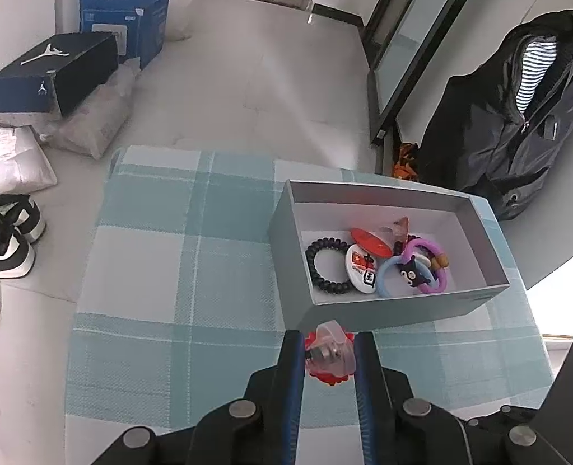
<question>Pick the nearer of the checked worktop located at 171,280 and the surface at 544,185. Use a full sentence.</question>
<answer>Of the checked worktop located at 171,280 and the surface at 544,185, nearest the camera position is the checked worktop located at 171,280.</answer>
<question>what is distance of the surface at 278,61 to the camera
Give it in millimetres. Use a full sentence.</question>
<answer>The z-distance from the camera to the surface at 278,61 is 1407 millimetres.</answer>
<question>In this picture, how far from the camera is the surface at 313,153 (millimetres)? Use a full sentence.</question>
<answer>The surface at 313,153 sits 1066 millimetres from the camera.</answer>
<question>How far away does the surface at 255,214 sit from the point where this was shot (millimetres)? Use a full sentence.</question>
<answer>From the viewpoint of this photo, the surface at 255,214 is 301 millimetres away.</answer>
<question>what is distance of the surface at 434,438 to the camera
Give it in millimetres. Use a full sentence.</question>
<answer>Seen from the camera, the surface at 434,438 lies at a depth of 60 millimetres.</answer>
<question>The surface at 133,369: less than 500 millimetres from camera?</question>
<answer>yes</answer>
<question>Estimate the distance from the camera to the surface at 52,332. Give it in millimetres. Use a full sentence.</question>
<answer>From where the picture was taken, the surface at 52,332 is about 557 millimetres away.</answer>
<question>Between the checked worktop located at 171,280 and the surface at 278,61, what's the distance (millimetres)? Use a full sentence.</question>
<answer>The Euclidean distance from the checked worktop located at 171,280 to the surface at 278,61 measures 1408 millimetres.</answer>
